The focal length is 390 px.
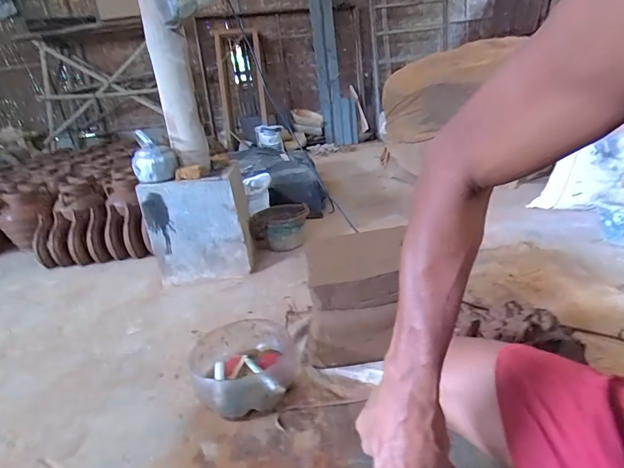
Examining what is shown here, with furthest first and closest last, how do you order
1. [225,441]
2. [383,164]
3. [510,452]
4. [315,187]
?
[383,164] > [315,187] > [225,441] > [510,452]

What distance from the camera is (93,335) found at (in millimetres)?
1262

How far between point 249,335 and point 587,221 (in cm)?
133.9

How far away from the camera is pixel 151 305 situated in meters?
1.371

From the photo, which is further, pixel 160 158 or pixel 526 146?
pixel 160 158

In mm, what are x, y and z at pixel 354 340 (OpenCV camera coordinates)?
(103, 261, 945)

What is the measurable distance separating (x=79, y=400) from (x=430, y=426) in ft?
3.050

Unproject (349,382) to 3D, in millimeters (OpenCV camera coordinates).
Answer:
(89, 352, 915)

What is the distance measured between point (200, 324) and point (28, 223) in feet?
4.513

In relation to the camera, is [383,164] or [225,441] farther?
[383,164]

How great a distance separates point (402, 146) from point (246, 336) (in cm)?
181.6

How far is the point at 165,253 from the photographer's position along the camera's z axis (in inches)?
59.46

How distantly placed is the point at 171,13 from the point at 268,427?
51.15 inches

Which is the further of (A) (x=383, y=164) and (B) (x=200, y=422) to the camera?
(A) (x=383, y=164)

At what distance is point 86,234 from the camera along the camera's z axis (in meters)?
1.813

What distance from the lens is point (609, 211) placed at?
52.35 inches

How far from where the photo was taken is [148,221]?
1436 millimetres

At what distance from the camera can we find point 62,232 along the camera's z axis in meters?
1.763

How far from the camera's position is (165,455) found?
0.792 meters

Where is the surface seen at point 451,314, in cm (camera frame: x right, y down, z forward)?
(14.1, 8.2, 39.1)

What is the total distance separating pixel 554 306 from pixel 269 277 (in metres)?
0.940

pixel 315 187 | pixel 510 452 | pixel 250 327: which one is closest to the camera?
pixel 510 452

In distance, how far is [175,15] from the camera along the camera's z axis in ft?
4.160
